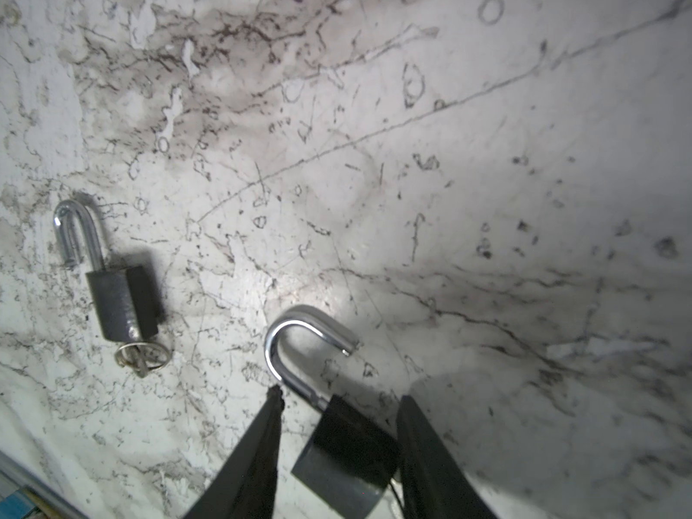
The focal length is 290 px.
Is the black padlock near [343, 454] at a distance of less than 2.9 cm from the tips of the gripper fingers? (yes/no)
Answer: yes
